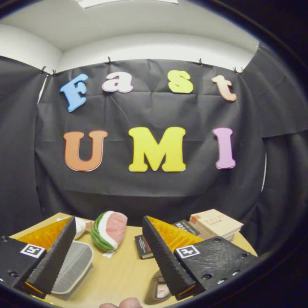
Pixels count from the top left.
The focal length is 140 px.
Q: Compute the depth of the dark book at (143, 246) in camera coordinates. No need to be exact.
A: 46 cm.
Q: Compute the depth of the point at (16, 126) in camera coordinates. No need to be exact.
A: 60 cm.
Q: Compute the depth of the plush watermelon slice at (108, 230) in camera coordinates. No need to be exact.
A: 46 cm.
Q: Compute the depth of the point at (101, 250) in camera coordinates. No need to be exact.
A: 42 cm.
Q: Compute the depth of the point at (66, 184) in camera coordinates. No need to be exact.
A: 80 cm.
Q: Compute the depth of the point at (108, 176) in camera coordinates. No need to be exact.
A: 82 cm.
